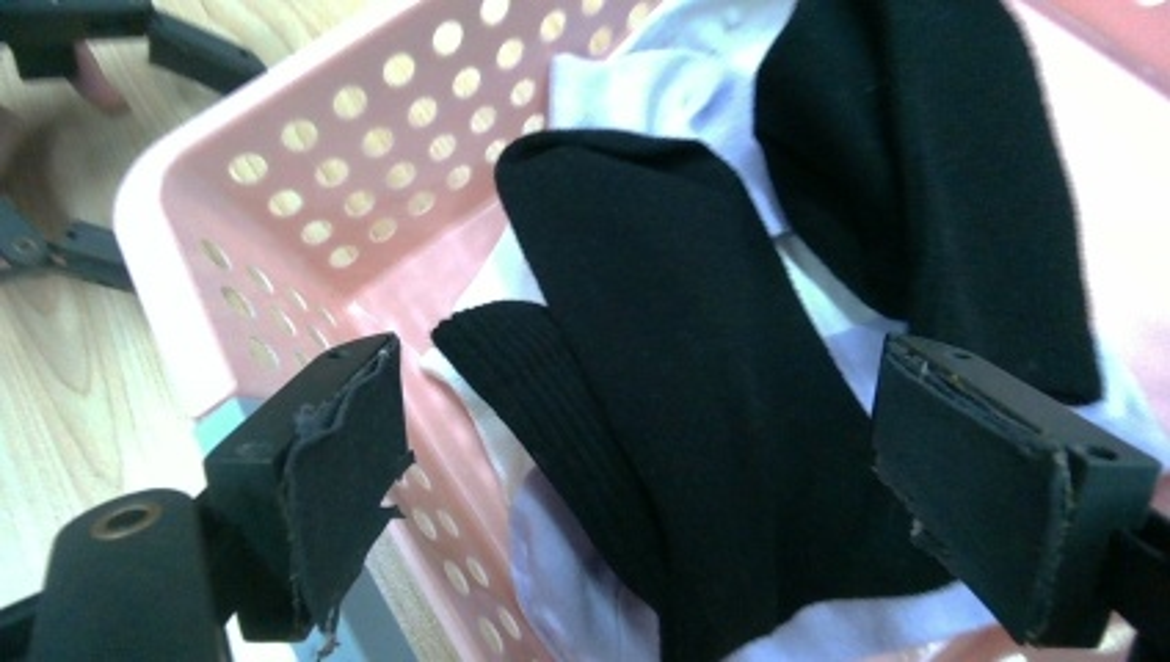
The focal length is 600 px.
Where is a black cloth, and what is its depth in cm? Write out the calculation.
Location: (903, 133)
Endpoints: (808, 241), (1059, 167)
Span in the image = √((1059 − 808)² + (241 − 167)²) = 262 px
Actual span ≈ 7.0 cm
Depth = focal length × actual span ÷ span in the image = 600 × 7.0 ÷ 262 = 16.0 cm
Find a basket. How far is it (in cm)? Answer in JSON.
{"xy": [310, 222], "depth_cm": 17.3}
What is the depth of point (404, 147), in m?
0.172
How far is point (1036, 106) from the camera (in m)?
0.166
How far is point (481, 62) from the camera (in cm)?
16.6
